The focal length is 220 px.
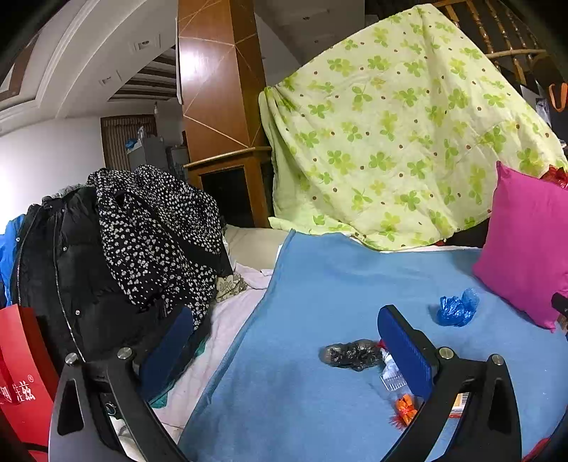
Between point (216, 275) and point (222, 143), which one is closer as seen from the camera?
point (216, 275)

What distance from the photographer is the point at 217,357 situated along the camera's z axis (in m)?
0.450

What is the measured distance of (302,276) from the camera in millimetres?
696

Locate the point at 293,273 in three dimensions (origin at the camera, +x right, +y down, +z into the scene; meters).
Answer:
(0.033, 0.096, 0.711)

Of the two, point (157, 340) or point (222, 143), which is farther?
point (222, 143)

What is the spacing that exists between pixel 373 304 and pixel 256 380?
1.159 feet

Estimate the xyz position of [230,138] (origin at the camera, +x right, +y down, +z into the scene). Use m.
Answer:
(-0.255, -0.507, 0.938)

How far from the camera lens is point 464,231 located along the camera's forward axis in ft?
2.439

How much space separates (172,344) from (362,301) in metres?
0.559

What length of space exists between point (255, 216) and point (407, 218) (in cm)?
73.0

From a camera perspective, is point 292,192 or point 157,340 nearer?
point 157,340

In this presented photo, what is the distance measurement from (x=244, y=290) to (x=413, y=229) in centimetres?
75.1

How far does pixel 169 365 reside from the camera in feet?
0.241

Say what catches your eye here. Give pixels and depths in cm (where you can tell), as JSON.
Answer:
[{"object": "black crumpled wrapper", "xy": [351, 354], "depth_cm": 37.0}, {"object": "green clover quilt", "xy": [397, 135], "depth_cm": 85.5}, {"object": "orange scrap", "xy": [405, 410], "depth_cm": 24.1}, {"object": "crumpled blue plastic bag", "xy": [455, 308], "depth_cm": 36.5}, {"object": "red paper bag", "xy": [21, 372]}, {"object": "clear wrapper", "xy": [392, 376]}]

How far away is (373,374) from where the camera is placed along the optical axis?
348 millimetres

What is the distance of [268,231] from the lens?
965 mm

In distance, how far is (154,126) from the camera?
380.7cm

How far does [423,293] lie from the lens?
51.9 cm
